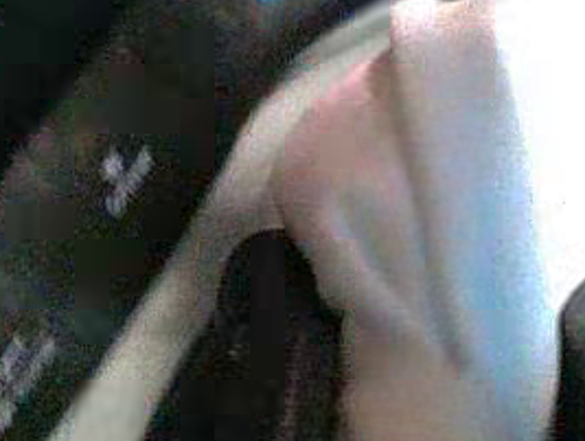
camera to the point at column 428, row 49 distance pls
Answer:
Around 83 millimeters
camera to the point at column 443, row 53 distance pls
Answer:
Around 82 millimeters
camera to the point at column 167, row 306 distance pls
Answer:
Around 400 millimeters
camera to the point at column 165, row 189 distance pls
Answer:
Around 381 millimeters
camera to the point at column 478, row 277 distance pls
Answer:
Around 73 millimeters
